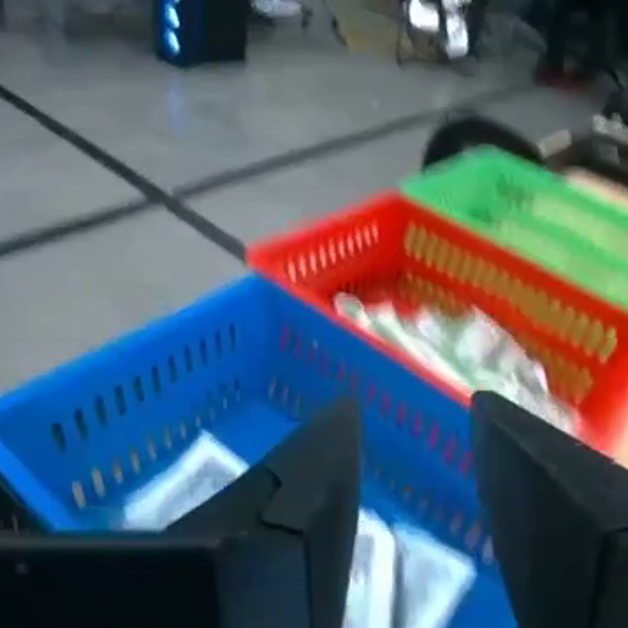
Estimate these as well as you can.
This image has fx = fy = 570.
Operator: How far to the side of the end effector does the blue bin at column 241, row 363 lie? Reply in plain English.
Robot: The left/right gap between the gripper fingers and the blue bin measures 6.1 centimetres to the left.
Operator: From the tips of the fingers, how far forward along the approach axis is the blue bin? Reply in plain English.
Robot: In the pointing direction, the distance still to close between the jaws and the blue bin is 11.3 centimetres.
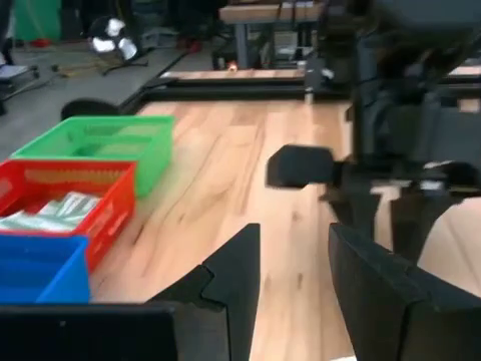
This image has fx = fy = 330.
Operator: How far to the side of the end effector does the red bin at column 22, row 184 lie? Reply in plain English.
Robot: The left/right gap between the gripper fingers and the red bin at column 22, row 184 measures 27.8 centimetres to the left.
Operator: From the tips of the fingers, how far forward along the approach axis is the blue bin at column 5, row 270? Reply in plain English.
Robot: In the pointing direction, the distance still to close between the jaws and the blue bin at column 5, row 270 is 12.5 centimetres.
